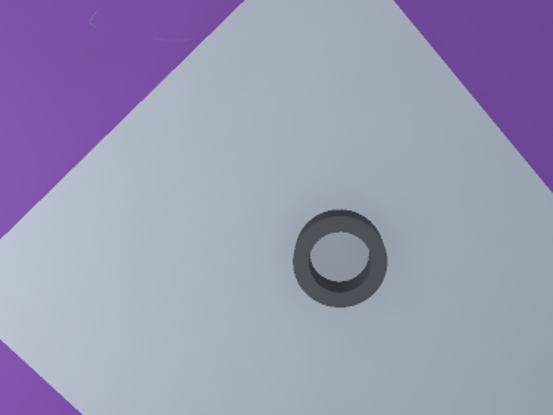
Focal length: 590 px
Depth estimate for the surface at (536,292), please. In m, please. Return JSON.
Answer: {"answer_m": 0.312}
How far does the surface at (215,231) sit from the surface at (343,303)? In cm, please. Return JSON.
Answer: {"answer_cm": 7.9}
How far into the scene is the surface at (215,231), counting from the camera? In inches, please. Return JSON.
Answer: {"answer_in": 12.6}
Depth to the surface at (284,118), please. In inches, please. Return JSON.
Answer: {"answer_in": 12.1}
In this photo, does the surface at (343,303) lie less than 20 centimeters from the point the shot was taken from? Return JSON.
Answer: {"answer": false}
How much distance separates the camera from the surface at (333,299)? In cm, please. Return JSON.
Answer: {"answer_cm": 30.2}
